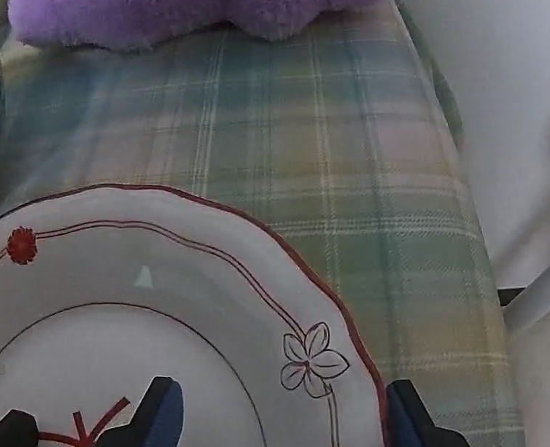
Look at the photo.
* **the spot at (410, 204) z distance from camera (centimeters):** 16.8
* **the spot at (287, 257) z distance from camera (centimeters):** 12.6
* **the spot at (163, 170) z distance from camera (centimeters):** 18.7
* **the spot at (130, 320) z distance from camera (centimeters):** 14.3
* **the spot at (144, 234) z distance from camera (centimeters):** 13.9
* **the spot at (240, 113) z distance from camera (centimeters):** 20.2
